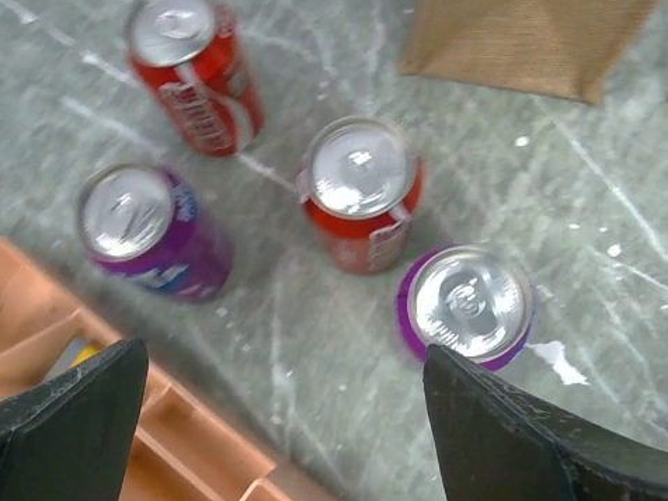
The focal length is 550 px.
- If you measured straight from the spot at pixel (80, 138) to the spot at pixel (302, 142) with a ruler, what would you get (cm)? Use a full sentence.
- A straight line from the spot at pixel (80, 138) to the spot at pixel (302, 142) would be 17.4 cm long.
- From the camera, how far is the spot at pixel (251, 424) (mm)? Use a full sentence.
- The camera is separated from the spot at pixel (251, 424) by 357 mm.
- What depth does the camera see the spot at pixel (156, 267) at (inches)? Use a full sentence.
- Looking through the camera, the spot at pixel (156, 267) is about 11.1 in away.
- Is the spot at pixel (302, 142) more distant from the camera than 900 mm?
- no
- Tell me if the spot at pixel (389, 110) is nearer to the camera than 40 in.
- yes
